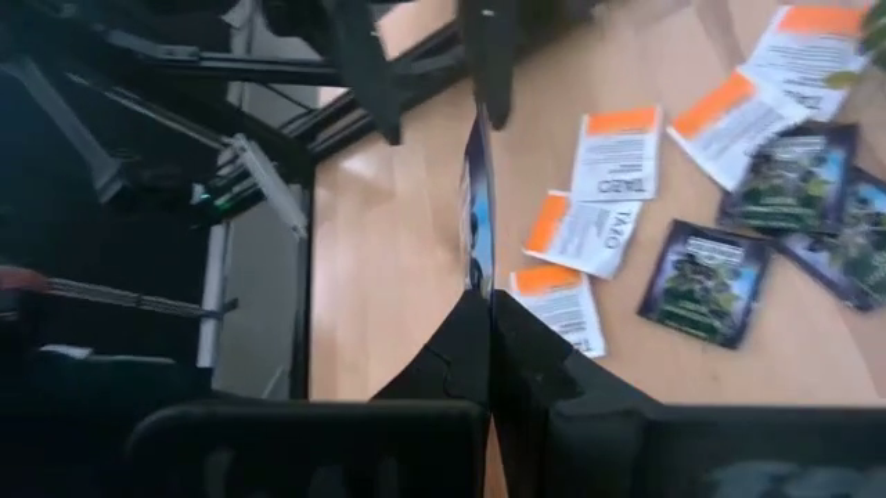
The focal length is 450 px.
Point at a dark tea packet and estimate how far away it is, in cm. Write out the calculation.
Position in the image: (699, 299)
Edges: (688, 332), (724, 231)
Span in pixels = √((724 - 688)² + (332 - 231)²) = 107 px
Physical span ≈ 7.4 cm
Distance from the camera = focal length · physical span / span in pixels = 450 · 7.4 / 107 = 31.1 cm
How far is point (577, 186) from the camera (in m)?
0.378
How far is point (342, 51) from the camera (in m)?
0.126
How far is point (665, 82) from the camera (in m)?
0.362
